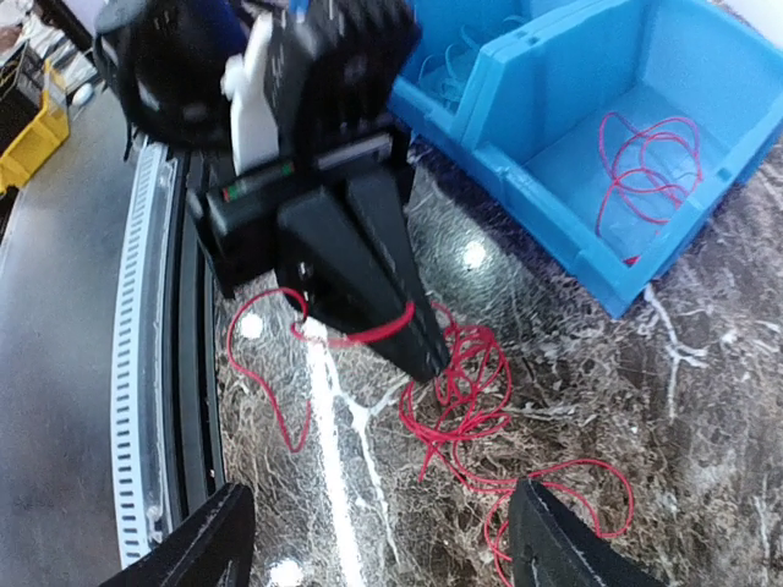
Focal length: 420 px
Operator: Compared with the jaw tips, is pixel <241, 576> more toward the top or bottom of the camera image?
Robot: Pixel <241, 576> is closer to the bottom edge than the jaw tips.
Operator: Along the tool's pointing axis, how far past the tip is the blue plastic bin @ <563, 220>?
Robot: 16.3 centimetres forward.
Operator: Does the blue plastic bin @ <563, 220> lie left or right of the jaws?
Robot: Right, no doubt.
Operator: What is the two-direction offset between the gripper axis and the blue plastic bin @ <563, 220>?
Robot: Go 10.7 centimetres right and 2.8 centimetres up.
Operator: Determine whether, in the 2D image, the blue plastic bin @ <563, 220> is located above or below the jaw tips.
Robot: In the 2D image, the blue plastic bin @ <563, 220> is above the jaw tips.
